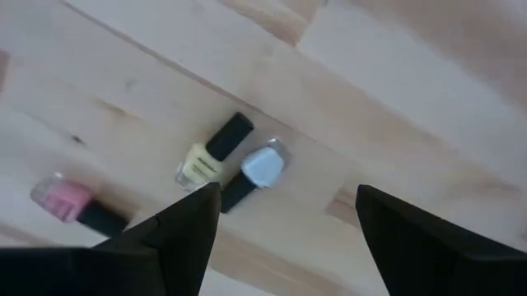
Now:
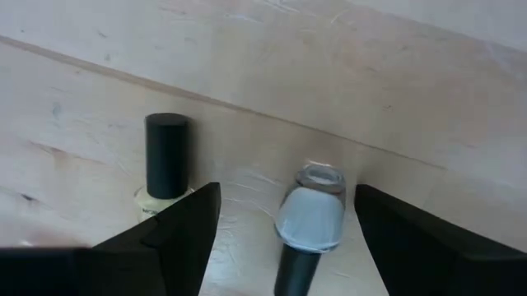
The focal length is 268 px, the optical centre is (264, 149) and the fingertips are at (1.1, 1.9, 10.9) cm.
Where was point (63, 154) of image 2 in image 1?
[123, 114]
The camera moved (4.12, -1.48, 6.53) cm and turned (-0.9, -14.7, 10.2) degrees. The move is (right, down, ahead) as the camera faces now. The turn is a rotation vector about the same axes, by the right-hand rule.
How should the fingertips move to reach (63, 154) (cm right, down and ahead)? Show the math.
Match in image 1: (123, 114)
Lens distortion: small
Corrected for the turn = (123, 114) rotated by (0.9, 14.7, -10.2) degrees = (198, 131)
Shift in x = 198 − 63 = 135 px
Pixels from centre = 198 − 264 = -66 px
Depth = (focal length × move right − pixels from centre × move ahead) ÷ shift = (268 × 4.12 − (-66) × 6.53) ÷ 135 = (1104.16 − (-430.98)) ÷ 135 = 1535.14 ÷ 135 = 11.4 cm
Right of the camera = (x − centre x) × depth ÷ focal length = (63 − 264) × 11.4 ÷ 268 = -8.6 cm
Down from the camera = (y − centre y) × depth ÷ focal length = (154 − 149) × 11.4 ÷ 268 = 0.2 cm
Offset = (right, down, depth) − fingertips = (-8.6, 0.2, 11.4) − (1.1, 1.9, 10.9) = (-9.7, -1.7, 0.5) cm
Between the fingers? no
